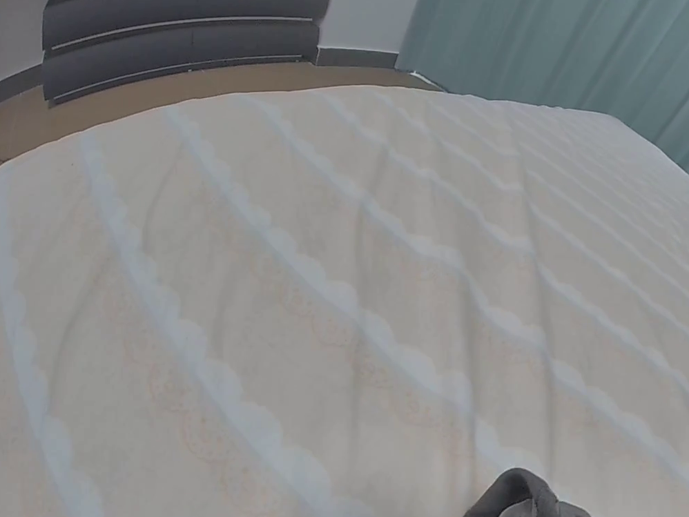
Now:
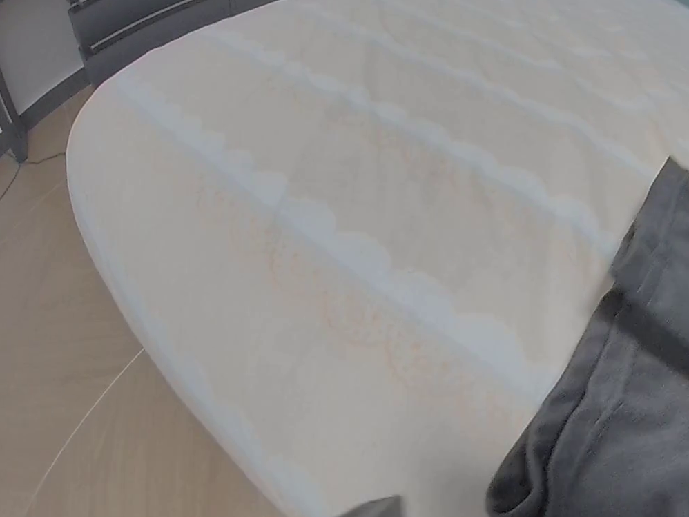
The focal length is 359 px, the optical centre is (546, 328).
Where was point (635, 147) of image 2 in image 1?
[400, 506]
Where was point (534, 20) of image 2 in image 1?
[390, 177]
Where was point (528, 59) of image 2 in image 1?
[314, 281]
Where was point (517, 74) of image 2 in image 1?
[270, 328]
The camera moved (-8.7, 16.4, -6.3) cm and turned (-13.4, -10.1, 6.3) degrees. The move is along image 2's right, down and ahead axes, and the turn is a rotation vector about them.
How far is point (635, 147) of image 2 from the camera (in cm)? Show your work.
Match in image 1: (400, 506)
Lens distortion: too large to triangulate
Depth by eye: about 21.7 cm
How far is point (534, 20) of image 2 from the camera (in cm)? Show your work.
Match in image 1: (390, 177)
Lens distortion: too large to triangulate
Depth by eye: about 31.8 cm
